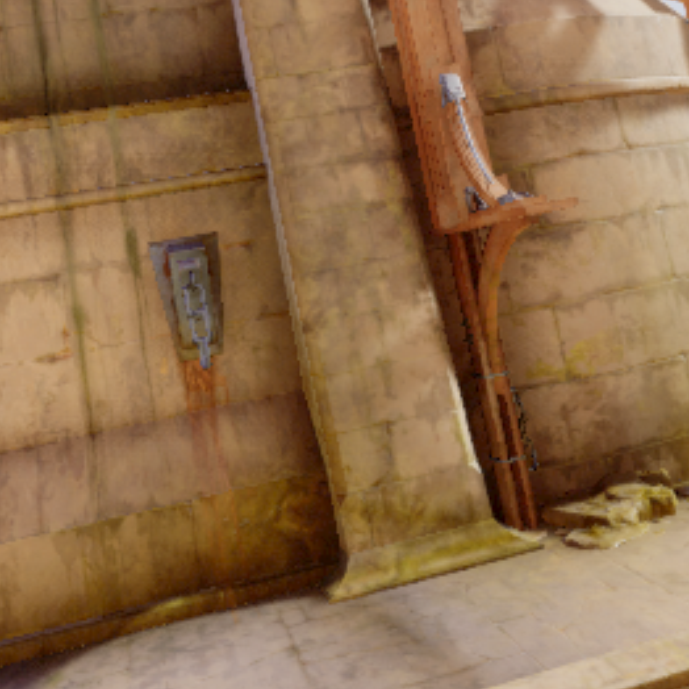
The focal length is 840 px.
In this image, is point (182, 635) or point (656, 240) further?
point (656, 240)

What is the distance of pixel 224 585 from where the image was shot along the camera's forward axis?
649 centimetres

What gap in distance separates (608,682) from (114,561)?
11.1 feet

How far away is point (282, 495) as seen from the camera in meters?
6.57

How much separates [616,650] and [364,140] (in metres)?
3.84

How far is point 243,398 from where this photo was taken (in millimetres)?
6886

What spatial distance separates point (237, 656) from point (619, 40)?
5764mm

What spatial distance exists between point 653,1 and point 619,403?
397cm

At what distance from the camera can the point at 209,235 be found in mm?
6710

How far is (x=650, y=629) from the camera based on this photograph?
16.6 ft

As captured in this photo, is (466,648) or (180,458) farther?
(180,458)

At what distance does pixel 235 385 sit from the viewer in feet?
22.5

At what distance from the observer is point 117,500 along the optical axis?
251 inches

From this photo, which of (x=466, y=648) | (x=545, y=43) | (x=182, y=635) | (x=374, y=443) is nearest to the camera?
(x=466, y=648)

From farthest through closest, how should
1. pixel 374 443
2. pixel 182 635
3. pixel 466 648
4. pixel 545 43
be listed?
1. pixel 545 43
2. pixel 374 443
3. pixel 182 635
4. pixel 466 648

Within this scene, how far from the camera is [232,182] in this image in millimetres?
6665

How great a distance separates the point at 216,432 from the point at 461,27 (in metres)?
3.71

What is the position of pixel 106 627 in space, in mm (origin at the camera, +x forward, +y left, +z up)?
(6217, 1640, -1842)

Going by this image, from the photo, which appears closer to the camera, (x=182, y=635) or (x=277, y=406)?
(x=182, y=635)

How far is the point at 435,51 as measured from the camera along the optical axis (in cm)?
634

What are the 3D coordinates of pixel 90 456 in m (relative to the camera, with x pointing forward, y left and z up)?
(6.53, 1.91, -0.77)

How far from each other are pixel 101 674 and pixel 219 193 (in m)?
3.42

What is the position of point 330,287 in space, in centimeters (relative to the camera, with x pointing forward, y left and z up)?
(650, 12, 48)
